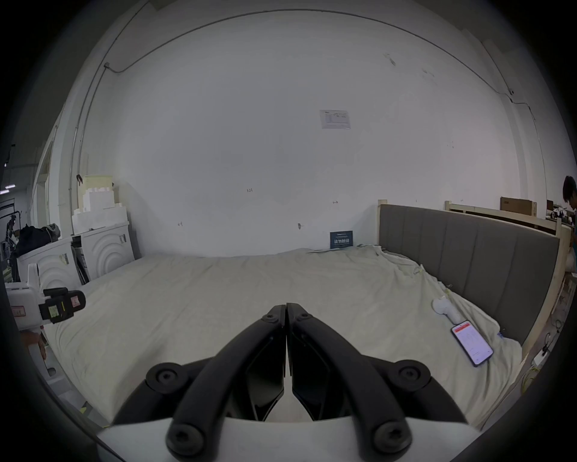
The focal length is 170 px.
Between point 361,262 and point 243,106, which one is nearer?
point 361,262

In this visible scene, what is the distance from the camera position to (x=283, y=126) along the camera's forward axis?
110.2 centimetres

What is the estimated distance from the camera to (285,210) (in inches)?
47.98

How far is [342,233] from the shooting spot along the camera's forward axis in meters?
1.242

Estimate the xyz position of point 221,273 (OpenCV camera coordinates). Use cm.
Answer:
(-37.0, 23.2, 87.9)

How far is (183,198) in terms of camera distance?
1.213 meters

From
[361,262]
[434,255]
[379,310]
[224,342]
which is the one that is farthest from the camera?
[361,262]

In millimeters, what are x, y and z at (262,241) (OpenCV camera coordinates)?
(-197, 78, 1261)

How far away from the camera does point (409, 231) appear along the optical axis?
2.461ft

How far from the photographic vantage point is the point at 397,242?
0.866 meters

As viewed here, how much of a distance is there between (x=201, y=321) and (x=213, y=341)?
0.368ft

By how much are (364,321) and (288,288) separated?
1.141ft

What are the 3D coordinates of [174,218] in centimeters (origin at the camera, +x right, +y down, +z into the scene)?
(-97.2, -10.7, 124.5)

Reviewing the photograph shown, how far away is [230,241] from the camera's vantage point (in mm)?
1266

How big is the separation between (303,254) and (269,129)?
3.065ft

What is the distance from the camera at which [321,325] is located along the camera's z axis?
0.076 meters

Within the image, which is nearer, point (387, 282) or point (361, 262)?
point (387, 282)

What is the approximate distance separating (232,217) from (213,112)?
2.945 ft

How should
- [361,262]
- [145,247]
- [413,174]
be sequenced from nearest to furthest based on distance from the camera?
[361,262], [413,174], [145,247]

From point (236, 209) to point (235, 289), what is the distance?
2.255ft

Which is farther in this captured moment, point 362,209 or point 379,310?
point 362,209

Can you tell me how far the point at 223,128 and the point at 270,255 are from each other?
1036 mm

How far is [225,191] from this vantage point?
119.9 centimetres
